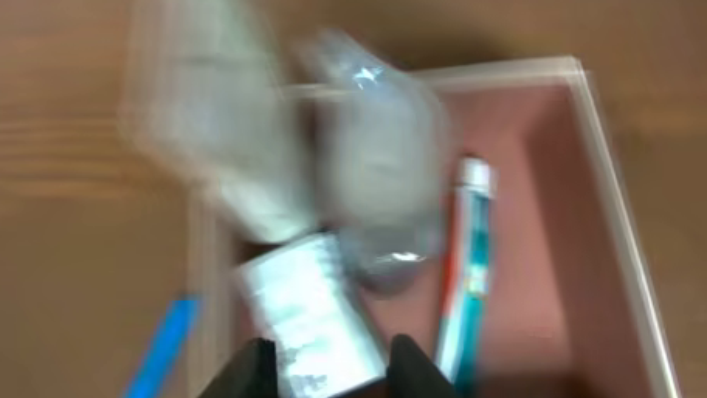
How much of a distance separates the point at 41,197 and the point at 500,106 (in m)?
0.310

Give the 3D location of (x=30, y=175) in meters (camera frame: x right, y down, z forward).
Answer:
(-0.231, -0.016, 0.342)

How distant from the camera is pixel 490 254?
0.321 m

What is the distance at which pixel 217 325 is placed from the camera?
0.232 m

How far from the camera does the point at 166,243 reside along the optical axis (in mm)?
327

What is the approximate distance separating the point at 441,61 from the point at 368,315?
0.614 ft

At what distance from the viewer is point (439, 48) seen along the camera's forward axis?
368 mm

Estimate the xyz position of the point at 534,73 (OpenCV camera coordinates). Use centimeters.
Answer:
(9.3, -6.5, 26.5)

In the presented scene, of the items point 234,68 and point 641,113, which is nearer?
point 234,68

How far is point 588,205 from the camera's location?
26.4cm

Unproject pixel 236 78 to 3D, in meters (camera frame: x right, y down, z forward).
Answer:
(-0.042, -0.043, 0.176)

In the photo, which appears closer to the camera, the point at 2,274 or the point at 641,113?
the point at 2,274

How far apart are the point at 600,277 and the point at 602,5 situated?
22.4 centimetres

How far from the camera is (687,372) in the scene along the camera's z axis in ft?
0.997

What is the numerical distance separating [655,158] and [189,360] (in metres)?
0.325

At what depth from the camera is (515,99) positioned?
0.287 m

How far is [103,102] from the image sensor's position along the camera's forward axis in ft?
1.176

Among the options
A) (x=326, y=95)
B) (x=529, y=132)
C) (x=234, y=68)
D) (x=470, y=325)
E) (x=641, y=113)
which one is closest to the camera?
(x=234, y=68)

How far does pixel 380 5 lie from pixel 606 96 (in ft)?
0.569

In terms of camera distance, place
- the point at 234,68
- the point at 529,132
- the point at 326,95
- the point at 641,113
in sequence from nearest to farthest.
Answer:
the point at 234,68
the point at 326,95
the point at 529,132
the point at 641,113

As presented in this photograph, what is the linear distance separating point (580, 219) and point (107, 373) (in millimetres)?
291

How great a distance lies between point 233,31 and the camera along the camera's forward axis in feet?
0.570

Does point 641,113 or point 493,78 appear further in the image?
point 641,113
